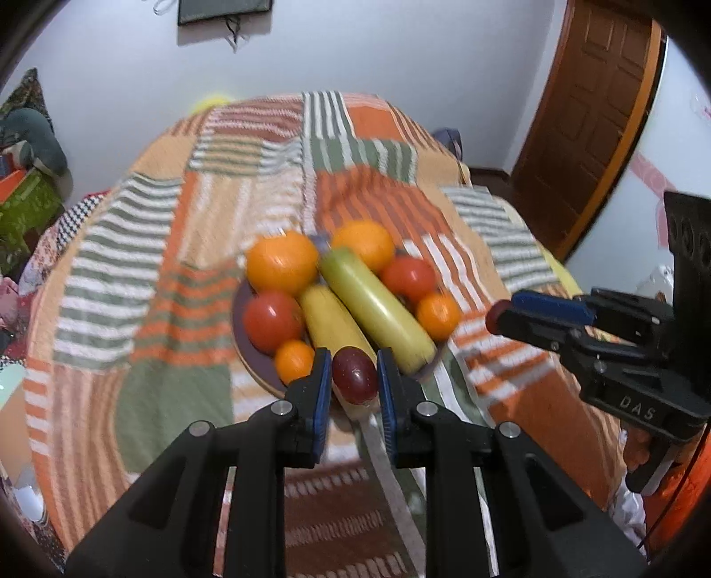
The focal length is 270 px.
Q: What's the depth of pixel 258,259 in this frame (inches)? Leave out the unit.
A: 8.3
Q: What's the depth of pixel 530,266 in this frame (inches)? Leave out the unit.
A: 12.8
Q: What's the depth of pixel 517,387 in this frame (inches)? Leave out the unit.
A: 8.0
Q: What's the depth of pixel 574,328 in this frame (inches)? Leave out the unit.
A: 4.2
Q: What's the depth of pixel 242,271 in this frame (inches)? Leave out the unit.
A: 9.8
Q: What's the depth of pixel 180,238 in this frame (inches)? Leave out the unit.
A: 11.1
